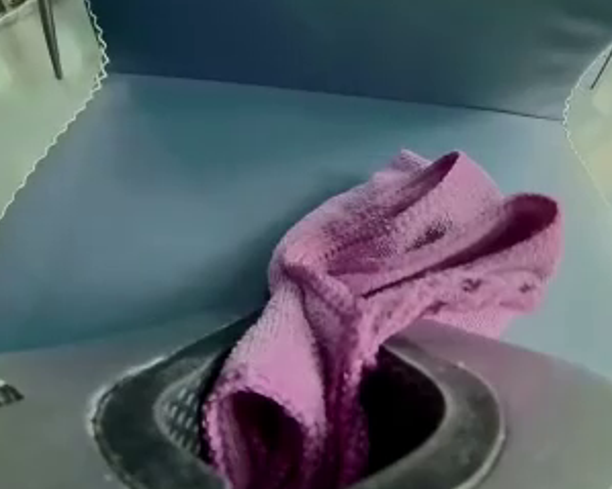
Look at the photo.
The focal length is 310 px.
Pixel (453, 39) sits 15.2 cm from the camera.
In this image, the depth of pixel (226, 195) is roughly 15.8 cm.
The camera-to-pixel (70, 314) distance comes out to 12.8 cm.
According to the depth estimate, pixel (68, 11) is 127.0 cm from the camera.
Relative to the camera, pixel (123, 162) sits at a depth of 16.1 cm.
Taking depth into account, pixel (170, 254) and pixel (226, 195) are 4.1 cm apart.
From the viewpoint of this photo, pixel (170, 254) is 14.3 cm away.
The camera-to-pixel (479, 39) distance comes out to 14.9 cm.
